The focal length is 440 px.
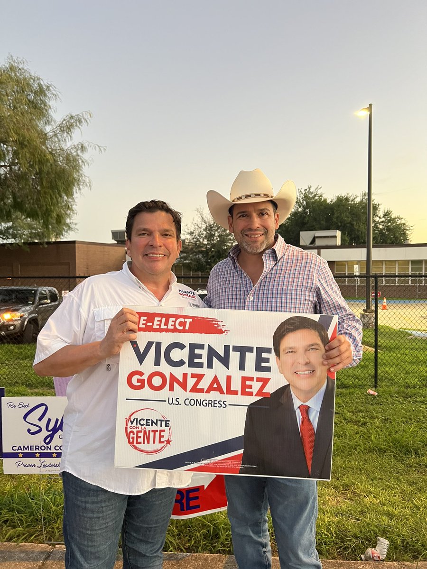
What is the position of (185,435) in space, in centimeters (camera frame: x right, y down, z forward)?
(-13, 69, 197)

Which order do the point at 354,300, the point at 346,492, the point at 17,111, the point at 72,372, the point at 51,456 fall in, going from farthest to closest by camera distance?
the point at 354,300 > the point at 17,111 > the point at 346,492 > the point at 51,456 > the point at 72,372

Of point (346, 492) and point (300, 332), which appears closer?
point (300, 332)

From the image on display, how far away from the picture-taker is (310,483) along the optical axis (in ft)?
7.16

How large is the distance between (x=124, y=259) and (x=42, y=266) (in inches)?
333

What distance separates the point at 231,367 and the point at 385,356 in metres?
9.17

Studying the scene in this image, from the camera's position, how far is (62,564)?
2.82 metres

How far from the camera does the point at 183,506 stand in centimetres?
296

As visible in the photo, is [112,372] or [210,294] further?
[210,294]

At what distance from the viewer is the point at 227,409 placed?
1.99 meters

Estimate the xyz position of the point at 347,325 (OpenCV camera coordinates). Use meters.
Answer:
(0.73, 0.23, 2.36)

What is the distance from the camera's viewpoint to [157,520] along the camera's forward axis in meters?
2.08

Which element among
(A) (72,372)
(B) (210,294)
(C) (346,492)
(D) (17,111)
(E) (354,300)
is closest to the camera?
(A) (72,372)

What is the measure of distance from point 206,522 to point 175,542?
276 mm

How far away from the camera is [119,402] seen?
6.27ft

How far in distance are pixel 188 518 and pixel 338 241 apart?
4607 centimetres

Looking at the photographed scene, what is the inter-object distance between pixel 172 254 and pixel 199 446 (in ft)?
3.01

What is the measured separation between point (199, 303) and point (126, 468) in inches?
35.3

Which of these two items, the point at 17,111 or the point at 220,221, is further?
the point at 17,111

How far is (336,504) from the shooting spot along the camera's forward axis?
3646 millimetres

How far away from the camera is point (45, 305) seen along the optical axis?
1280 centimetres

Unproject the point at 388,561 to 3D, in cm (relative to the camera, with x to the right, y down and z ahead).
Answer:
(115, 181, 284)

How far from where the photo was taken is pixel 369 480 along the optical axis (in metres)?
4.12
